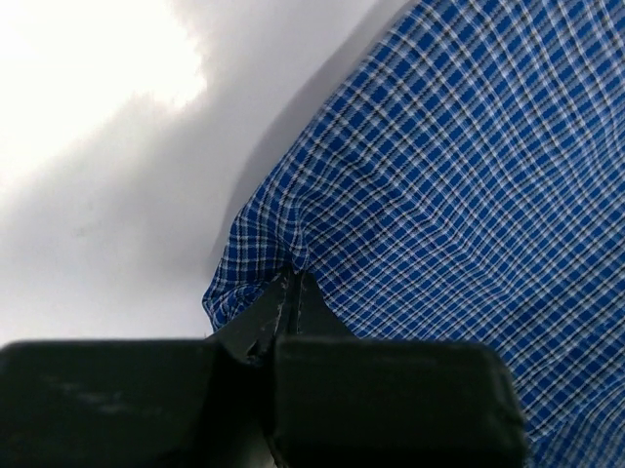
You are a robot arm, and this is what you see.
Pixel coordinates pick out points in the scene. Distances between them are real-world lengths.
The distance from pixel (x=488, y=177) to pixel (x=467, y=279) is 4.3 centimeters.
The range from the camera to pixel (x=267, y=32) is 11.1 centimeters.
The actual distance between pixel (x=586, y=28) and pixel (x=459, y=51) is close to 4.4 centimeters.
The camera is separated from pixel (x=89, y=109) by 11.4 centimeters.
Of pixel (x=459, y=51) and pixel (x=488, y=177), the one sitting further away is pixel (x=488, y=177).
